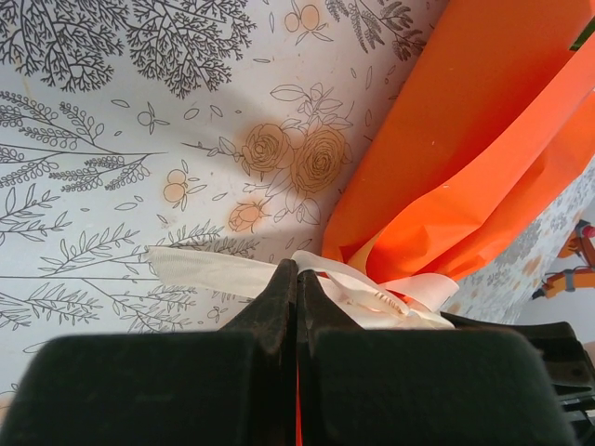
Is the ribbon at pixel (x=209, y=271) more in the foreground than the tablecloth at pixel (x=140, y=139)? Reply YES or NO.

NO

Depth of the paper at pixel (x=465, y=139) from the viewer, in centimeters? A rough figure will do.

About 18 centimeters from the camera.

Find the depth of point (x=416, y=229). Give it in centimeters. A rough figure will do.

I'd say 20 centimeters.

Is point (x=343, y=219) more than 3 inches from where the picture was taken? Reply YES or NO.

YES

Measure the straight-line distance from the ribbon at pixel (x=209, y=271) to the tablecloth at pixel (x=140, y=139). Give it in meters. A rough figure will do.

roughly 0.08 meters

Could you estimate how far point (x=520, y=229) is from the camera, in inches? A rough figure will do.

Point (x=520, y=229) sits about 11 inches away.

